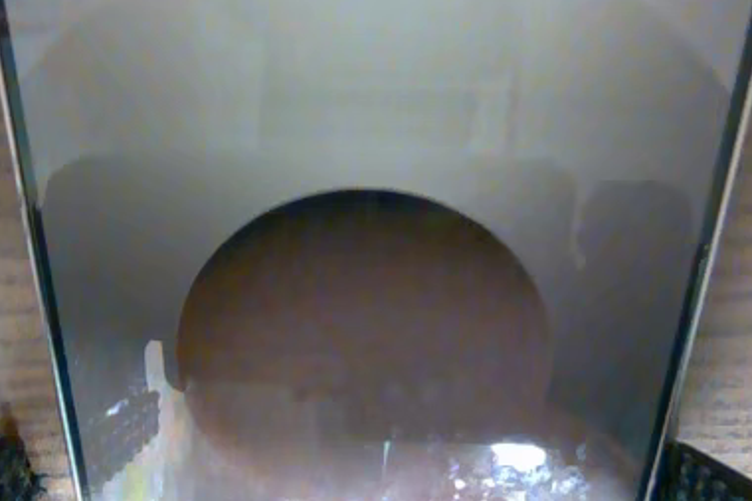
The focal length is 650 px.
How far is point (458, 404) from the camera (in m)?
0.086
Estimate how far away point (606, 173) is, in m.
0.072
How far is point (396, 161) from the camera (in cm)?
7.1
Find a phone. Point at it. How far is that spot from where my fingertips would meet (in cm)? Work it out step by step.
Where the fingertips would meet: at (330, 480), depth: about 9.5 cm
Phone: at (378, 109), depth: about 6.8 cm
Ahead = object depth - fingertip depth = 6.8 - 9.5 = -2.7 cm
Right of the fingertips: about 0.5 cm
Down from the fingertips: about -4.9 cm
Straight-line distance = sqrt(ahead^2 + right^2 + down^2) = sqrt((-2.7)^2 + 0.5^2 + (-4.9)^2) = 5.6 cm
